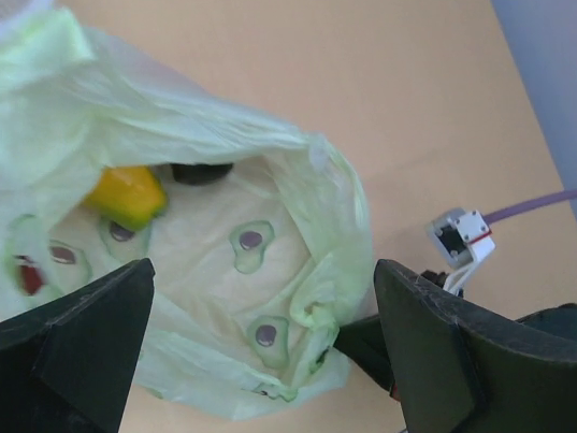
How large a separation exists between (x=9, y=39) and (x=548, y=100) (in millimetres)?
650

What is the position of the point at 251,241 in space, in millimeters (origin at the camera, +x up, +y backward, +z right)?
(-24, -407, -36)

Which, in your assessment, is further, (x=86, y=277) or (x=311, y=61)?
(x=311, y=61)

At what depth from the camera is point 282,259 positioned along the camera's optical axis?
16.38 inches

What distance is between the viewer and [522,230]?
55.4cm

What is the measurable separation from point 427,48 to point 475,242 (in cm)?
32.9

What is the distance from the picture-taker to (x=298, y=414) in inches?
15.76

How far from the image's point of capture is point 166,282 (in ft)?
1.215

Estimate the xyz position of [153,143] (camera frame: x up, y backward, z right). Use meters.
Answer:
(0.046, -0.263, -0.085)

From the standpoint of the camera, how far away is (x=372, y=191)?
47.2cm

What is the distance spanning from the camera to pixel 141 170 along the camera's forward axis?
1.105 ft

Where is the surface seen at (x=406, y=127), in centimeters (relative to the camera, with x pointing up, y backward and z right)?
(10.6, -50.5, 14.1)

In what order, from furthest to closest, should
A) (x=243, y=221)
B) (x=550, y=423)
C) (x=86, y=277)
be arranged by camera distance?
(x=243, y=221) > (x=86, y=277) > (x=550, y=423)

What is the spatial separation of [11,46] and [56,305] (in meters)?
0.122

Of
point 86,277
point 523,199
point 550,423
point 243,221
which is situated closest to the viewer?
point 550,423

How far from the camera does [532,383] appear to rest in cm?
5.9

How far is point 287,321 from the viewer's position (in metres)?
0.405

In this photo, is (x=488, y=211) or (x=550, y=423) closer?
(x=550, y=423)

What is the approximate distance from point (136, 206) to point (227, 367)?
0.500 feet

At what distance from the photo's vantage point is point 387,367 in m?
0.364

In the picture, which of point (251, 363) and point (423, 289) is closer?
point (423, 289)

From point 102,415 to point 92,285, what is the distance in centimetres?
3.4
